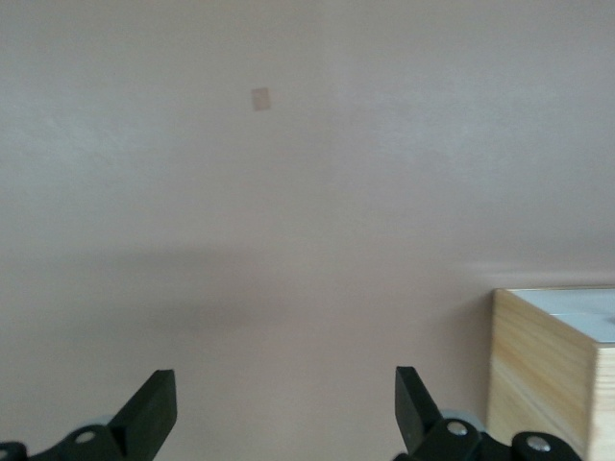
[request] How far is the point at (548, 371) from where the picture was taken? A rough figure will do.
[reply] Approximately 426 mm
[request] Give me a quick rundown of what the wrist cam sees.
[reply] Mostly a plain, pale, slightly shiny surface with a small tan square mark on it. Two black gripper fingers poke in from the bottom edge. A light wooden box-like object with a pale top is partly in view at the lower right.
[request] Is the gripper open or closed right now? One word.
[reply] Open
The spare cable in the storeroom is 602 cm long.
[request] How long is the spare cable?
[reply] The spare cable is 602 cm long.
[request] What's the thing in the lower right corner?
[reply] It's a box-like object with light wood-grain sides and a pale top.
